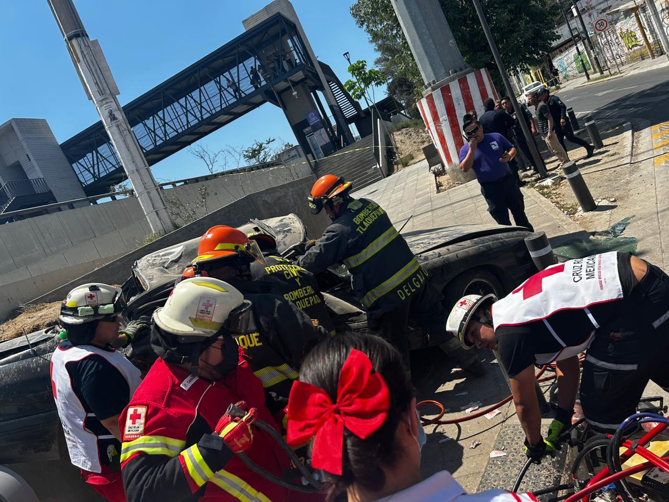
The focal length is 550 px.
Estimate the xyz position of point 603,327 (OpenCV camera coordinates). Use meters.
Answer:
(1.17, 0.33, 2.40)

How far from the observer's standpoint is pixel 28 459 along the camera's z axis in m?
3.57

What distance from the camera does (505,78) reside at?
9.97 m

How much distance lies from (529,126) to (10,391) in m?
11.5

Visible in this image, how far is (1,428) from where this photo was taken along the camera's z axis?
11.7ft

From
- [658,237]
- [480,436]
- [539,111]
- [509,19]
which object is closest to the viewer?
[480,436]

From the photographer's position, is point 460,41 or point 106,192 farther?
point 106,192

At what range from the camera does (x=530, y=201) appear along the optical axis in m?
9.61

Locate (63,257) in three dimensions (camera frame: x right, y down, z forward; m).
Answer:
(-6.85, 0.17, 13.95)

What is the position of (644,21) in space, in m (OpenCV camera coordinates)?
(18.37, -13.63, 32.75)

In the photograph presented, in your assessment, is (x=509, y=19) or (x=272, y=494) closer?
(x=272, y=494)

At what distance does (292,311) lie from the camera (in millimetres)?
3223

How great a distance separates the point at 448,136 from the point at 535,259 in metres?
9.05

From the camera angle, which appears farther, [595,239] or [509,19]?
[509,19]

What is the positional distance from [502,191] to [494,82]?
33.4 feet

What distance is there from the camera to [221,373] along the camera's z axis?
236 cm

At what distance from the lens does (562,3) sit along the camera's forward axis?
1794 inches

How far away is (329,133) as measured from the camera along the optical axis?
36.7 meters

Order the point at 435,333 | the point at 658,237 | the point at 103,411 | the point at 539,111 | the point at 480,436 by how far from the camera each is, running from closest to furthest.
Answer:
the point at 103,411 < the point at 480,436 < the point at 435,333 < the point at 658,237 < the point at 539,111

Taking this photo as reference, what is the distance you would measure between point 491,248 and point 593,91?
82.8ft

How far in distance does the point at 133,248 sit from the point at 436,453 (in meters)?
13.6

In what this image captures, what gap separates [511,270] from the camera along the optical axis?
206 inches

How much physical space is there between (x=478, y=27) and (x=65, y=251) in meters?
12.4
